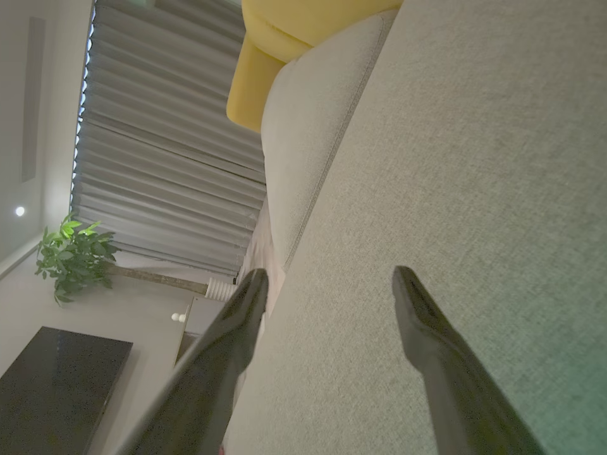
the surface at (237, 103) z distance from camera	2.70 m
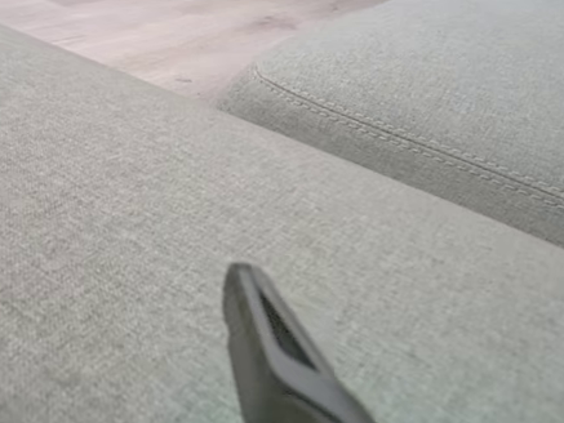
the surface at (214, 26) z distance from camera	1.75 m
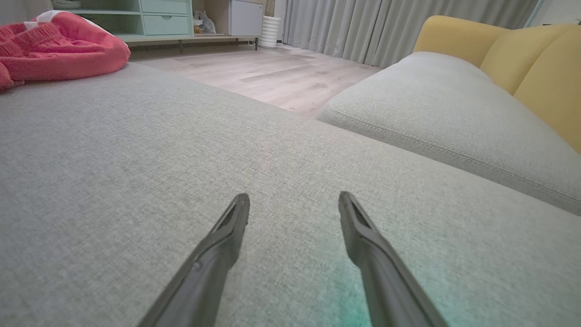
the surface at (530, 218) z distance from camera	0.17 m
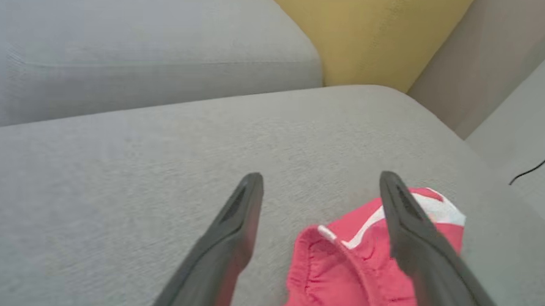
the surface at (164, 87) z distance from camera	0.49 m
